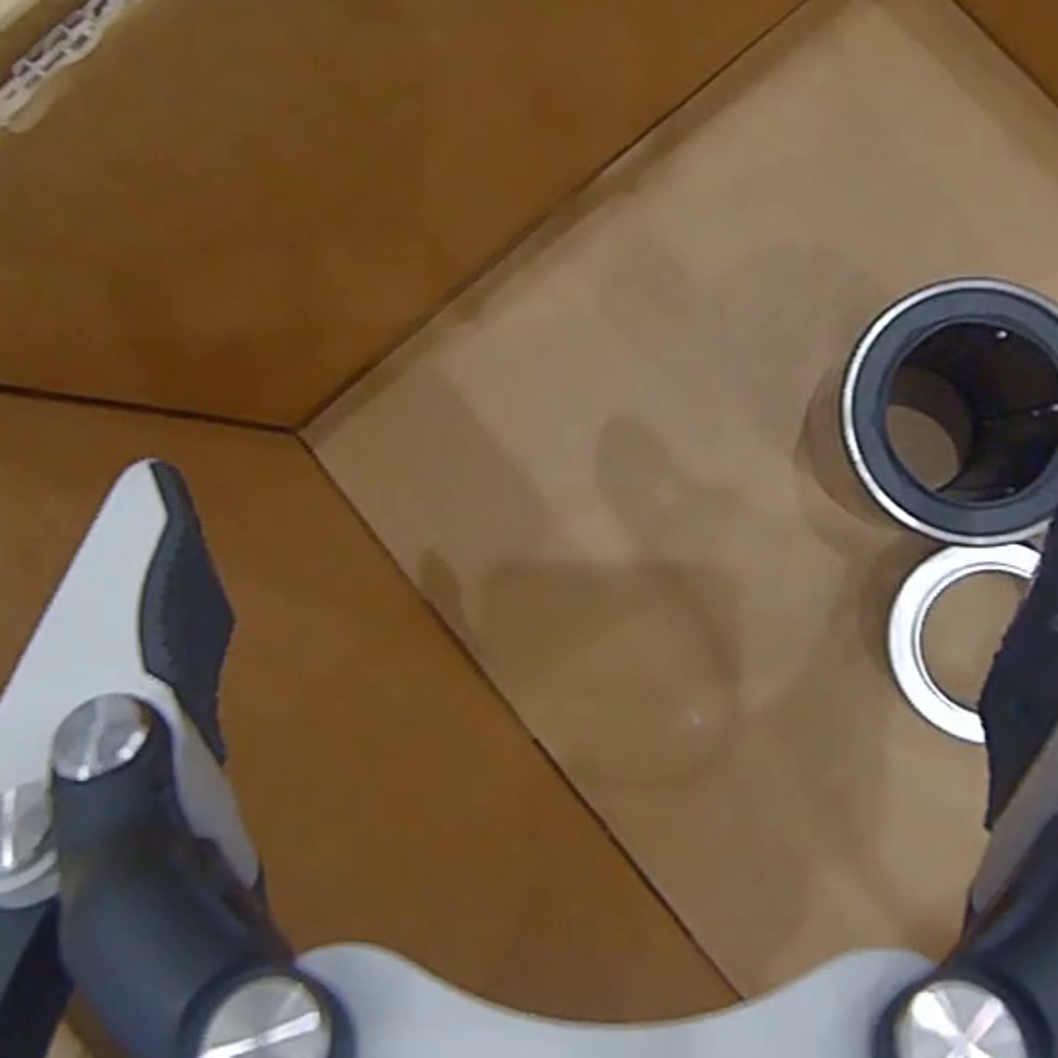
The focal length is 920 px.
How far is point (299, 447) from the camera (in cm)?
25.3
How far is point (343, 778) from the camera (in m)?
0.160
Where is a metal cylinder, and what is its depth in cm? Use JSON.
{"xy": [958, 422], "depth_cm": 22.6}
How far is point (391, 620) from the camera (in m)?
0.226
